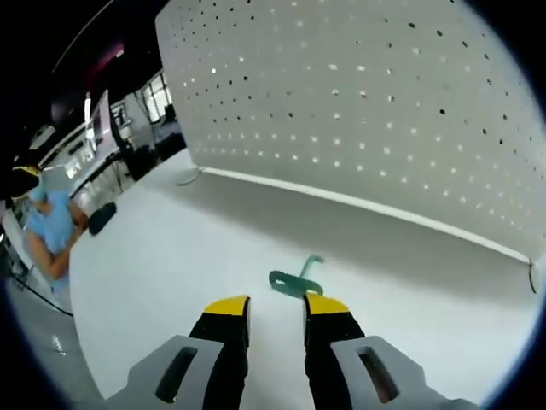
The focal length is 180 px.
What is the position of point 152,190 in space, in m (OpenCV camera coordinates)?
(-0.276, -0.046, 0.334)

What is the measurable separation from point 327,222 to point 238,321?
0.144 meters

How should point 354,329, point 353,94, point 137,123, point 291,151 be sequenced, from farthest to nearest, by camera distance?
point 137,123, point 291,151, point 353,94, point 354,329

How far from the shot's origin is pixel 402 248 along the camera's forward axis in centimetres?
14.5

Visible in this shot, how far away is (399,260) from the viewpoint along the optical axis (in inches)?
5.38

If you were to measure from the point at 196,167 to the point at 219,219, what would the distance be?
0.205 metres

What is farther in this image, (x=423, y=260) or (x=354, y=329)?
(x=423, y=260)

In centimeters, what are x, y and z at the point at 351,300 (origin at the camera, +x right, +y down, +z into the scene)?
(6.0, 7.0, 12.2)

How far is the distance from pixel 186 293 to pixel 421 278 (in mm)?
222

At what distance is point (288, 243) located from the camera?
177 millimetres

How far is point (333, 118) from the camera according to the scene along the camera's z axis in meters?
0.154

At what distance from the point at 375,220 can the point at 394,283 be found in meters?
0.077

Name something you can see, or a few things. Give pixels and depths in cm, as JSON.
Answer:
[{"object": "upright pegboard", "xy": [358, 102], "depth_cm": 13.0}]

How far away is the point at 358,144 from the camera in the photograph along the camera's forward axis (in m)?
0.158

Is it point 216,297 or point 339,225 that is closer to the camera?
point 216,297

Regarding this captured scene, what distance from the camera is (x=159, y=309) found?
0.132 metres

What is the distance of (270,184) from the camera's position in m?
0.262

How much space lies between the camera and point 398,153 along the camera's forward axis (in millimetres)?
138
